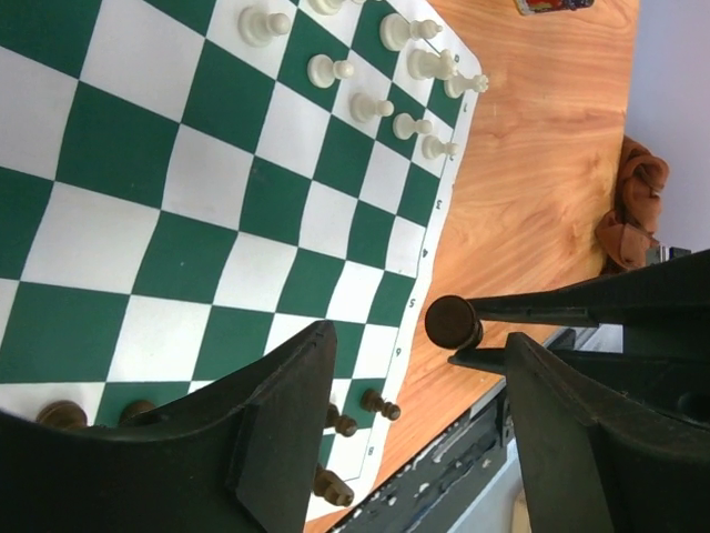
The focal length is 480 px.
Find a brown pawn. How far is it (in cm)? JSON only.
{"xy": [373, 402], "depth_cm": 32.7}
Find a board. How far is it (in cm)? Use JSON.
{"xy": [183, 213], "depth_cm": 20.4}
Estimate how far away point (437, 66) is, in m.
0.287
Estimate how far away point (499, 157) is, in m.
0.408
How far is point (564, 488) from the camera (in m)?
0.080
